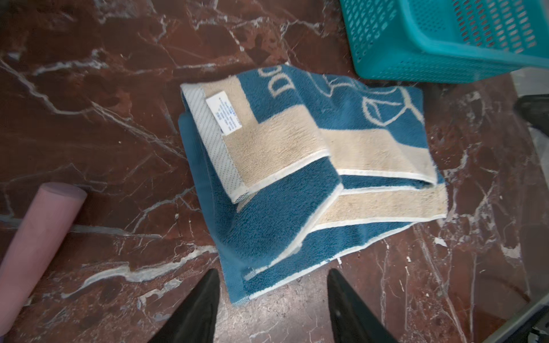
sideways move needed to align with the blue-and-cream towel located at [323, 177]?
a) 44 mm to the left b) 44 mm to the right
b
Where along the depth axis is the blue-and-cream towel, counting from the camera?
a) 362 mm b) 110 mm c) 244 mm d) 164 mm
d
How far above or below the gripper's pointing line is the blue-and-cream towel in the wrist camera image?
9 mm up.
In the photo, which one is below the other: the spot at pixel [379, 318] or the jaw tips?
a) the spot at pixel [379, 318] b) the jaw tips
a
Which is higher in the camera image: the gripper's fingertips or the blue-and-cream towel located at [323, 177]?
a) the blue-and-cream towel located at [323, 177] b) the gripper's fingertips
a
